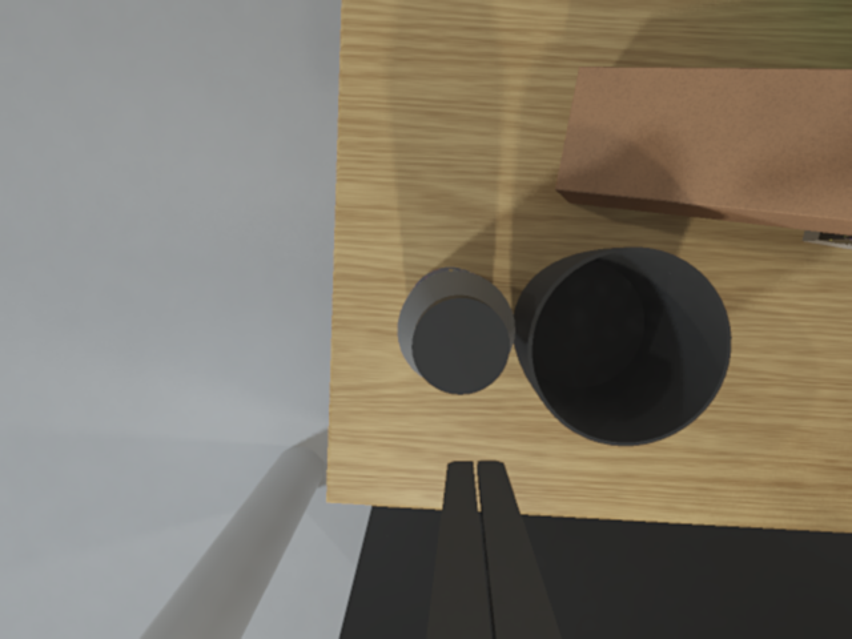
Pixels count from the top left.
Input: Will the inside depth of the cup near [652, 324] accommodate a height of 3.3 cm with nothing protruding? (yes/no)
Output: yes
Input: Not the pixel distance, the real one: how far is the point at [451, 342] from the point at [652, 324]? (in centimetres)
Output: 14.5
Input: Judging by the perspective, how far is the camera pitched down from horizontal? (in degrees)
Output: 83
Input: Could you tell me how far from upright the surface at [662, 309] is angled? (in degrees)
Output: 6
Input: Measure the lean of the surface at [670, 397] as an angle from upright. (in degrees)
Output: 1
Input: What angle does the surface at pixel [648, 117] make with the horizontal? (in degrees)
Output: 24
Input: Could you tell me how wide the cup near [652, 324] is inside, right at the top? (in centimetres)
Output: 7.4
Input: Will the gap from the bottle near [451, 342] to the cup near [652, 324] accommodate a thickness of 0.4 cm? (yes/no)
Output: yes
